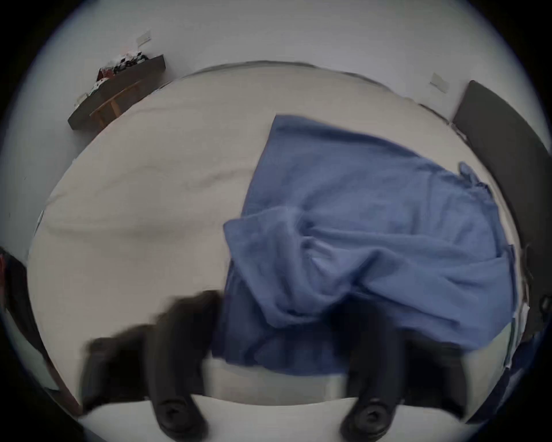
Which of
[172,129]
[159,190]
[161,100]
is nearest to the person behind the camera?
[159,190]

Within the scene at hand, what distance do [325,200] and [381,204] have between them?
0.078 meters

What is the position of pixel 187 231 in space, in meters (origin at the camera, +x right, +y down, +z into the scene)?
(-0.082, 0.009, 0.138)

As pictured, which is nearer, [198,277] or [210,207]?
[198,277]

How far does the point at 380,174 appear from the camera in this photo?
203 millimetres

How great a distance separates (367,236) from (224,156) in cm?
20.0

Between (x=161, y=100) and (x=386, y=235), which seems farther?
(x=161, y=100)

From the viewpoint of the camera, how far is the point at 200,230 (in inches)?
5.51

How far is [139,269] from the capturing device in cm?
11.6

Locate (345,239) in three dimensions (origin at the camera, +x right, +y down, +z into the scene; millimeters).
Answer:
(71, 19, 160)

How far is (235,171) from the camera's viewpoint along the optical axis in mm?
181

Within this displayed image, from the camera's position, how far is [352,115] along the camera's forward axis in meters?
0.294

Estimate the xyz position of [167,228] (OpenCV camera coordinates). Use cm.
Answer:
(-10.9, 0.6, 14.0)

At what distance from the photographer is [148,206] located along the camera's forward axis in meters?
0.156

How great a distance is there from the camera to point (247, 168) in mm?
183

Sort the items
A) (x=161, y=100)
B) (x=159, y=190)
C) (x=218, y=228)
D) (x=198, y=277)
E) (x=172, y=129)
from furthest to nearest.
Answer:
(x=161, y=100), (x=172, y=129), (x=159, y=190), (x=218, y=228), (x=198, y=277)

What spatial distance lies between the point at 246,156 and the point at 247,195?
0.215ft

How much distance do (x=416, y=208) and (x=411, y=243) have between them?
0.215 feet

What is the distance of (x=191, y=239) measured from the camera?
0.134 metres

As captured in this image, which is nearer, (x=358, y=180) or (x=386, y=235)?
(x=386, y=235)

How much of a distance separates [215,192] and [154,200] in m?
0.083

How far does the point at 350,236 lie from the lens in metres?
0.160

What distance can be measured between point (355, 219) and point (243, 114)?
0.941 ft
